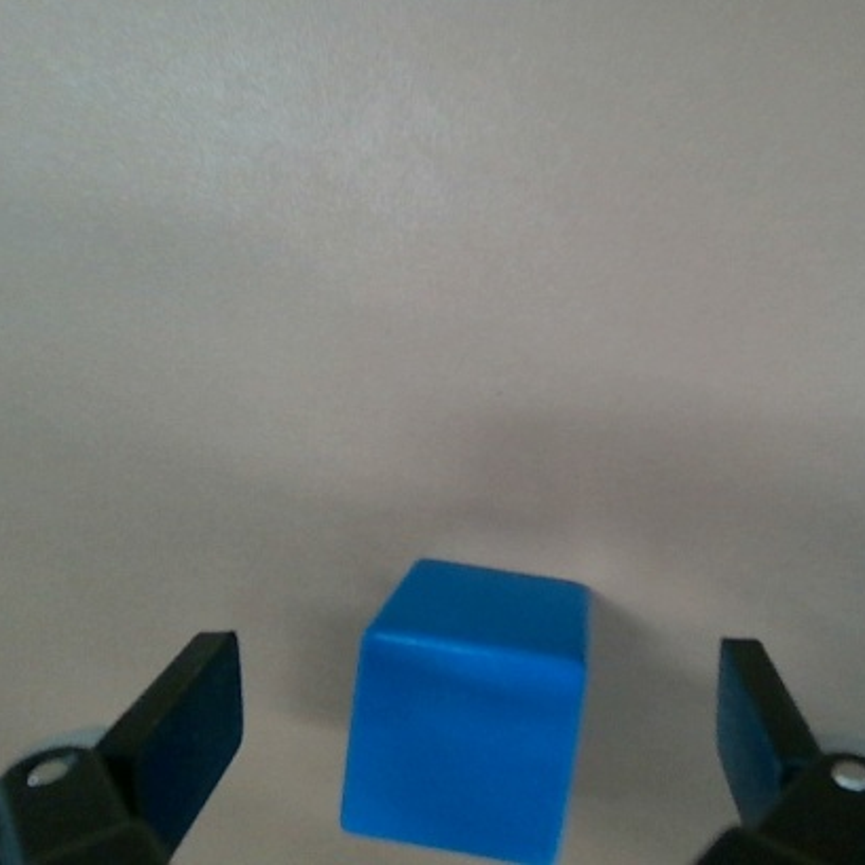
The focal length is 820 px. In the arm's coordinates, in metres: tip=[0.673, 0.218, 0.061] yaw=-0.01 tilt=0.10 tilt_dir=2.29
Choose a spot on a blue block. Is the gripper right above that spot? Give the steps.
Blue block: pixel (468, 696)
Spot straight below the gripper: (498, 626)
Offset right in the image ≈ -0.006 m
Offset up in the image ≈ -0.012 m
Image right, in the arm's axes = (cos(yaw), sin(yaw)) = (cos(-0.01), sin(-0.01)) = (1.000, -0.010)
Image up, in the arm's axes = (-sin(yaw), cos(yaw)) = (0.010, 1.000)
Move = offset right × image right + offset up × image up = -0.006 × (1.000, -0.010) + (-0.012) × (0.010, 1.000) = (-0.006, -0.012) m
New position = tip + move = (0.673, 0.218) + (-0.006, -0.012) = (0.667, 0.206) m
Distance to move = √((-0.006)² + (-0.012)²) = 0.013 m
Lined up (within 0.02 m)? 0.013 < 0.02, so yes
